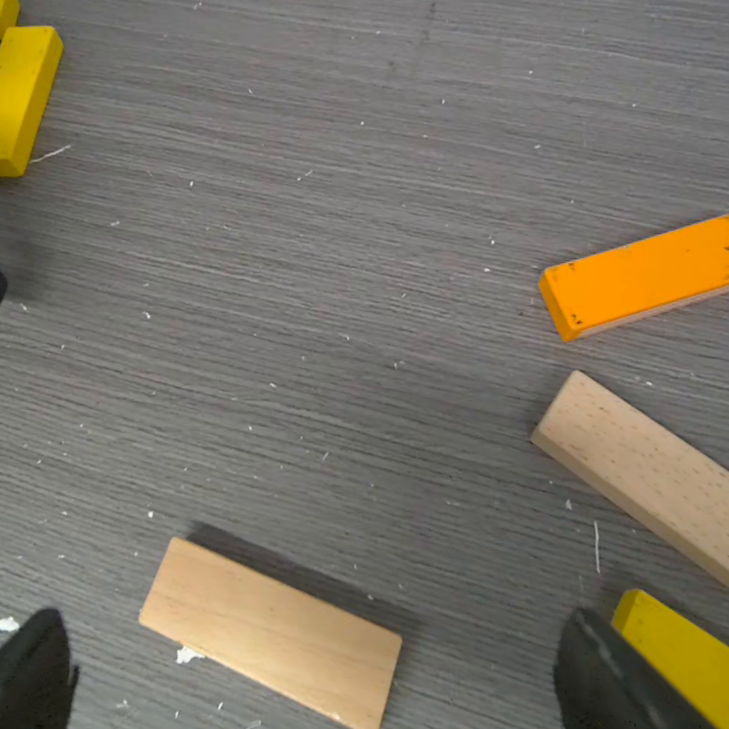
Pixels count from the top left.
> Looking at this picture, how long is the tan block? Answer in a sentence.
Based on the photo, the length of the tan block is estimated at 0.089 meters.
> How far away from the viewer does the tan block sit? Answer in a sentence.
Measured from the camera, the tan block is 0.208 meters away.
